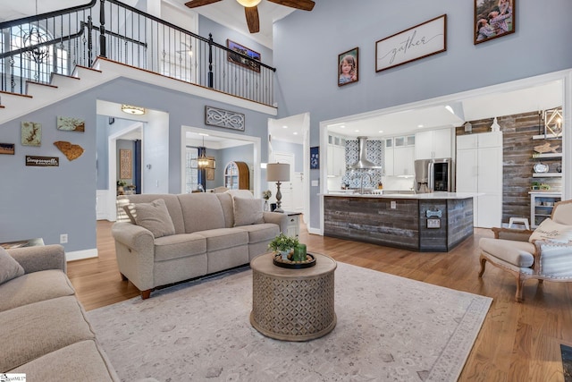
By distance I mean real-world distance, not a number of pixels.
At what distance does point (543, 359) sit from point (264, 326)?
1.76 meters

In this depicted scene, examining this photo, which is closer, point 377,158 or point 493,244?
point 493,244

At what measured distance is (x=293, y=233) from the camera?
4406mm

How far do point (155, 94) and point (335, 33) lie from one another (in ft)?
12.2

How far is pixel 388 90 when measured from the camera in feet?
15.5

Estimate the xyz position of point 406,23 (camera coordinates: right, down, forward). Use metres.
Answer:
(2.03, -2.82, 4.49)

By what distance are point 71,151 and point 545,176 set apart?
8.86 m

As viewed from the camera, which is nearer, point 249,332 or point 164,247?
point 249,332

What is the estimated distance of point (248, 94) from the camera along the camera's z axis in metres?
7.24

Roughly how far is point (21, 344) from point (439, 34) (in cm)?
548

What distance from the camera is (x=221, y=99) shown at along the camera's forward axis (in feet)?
17.7

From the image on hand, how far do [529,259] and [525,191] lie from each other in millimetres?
4795

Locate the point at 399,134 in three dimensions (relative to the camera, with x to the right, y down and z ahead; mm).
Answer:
(3333, -1660, 7848)

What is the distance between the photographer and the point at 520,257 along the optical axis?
2471 mm

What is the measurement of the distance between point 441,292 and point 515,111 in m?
5.62

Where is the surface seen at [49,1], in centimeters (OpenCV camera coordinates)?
(-531, -425, 598)

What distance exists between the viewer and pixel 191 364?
1.57 m

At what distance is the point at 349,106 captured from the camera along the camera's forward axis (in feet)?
17.3

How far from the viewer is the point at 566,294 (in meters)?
2.58

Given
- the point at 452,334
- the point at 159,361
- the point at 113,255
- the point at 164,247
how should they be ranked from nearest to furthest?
the point at 159,361 → the point at 452,334 → the point at 164,247 → the point at 113,255

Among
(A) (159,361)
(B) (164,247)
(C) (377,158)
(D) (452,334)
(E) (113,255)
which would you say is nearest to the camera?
(A) (159,361)

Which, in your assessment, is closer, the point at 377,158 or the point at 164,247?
the point at 164,247

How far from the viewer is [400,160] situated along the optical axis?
26.1ft
